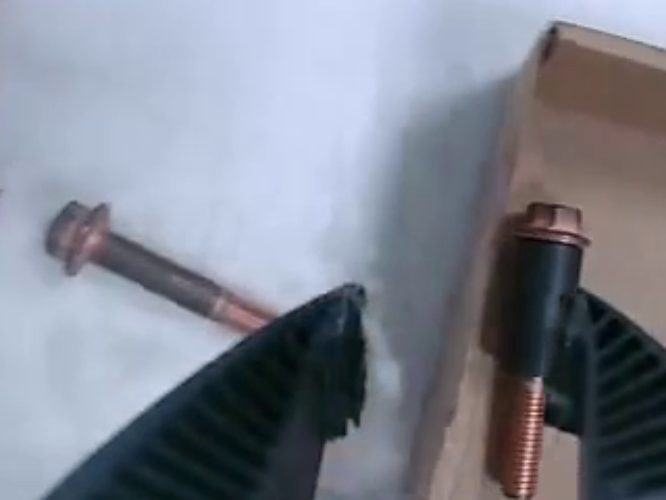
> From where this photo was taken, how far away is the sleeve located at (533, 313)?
23.0cm
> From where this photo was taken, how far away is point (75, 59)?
25.2cm
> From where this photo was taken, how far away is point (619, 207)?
24.4cm
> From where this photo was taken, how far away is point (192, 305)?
24.2cm
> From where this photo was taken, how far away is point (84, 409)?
24.9cm
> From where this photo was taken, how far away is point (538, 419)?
23.8cm
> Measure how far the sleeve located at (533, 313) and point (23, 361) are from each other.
12.8cm
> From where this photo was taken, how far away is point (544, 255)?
22.8cm
